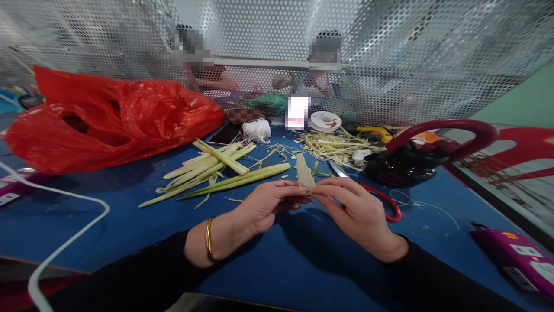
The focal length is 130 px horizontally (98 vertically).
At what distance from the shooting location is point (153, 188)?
0.29 meters

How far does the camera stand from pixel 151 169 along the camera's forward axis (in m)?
0.34

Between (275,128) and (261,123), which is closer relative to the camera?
(261,123)

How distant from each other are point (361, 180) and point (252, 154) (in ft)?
1.00

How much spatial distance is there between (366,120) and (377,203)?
0.47 metres

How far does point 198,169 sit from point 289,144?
0.933ft

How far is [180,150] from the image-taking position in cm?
40.0

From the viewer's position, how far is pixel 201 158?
34.7 cm

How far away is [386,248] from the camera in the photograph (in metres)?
0.16

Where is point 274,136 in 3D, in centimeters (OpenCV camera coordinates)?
(0.2, -9.5, 48.8)

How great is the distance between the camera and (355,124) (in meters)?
0.52

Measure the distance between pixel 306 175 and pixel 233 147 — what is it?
25.7 centimetres

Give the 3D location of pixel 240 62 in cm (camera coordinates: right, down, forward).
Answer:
(-10.4, -38.3, 41.4)

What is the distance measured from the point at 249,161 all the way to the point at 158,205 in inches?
8.73

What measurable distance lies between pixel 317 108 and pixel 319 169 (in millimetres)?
337

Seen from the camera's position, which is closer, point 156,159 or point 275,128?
point 156,159

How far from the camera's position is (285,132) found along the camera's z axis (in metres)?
0.51

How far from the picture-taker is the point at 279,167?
0.34m

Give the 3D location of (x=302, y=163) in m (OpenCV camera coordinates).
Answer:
(0.049, 0.016, 0.229)

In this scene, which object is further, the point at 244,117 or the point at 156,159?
the point at 244,117

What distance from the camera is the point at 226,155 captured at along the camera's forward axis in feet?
1.14
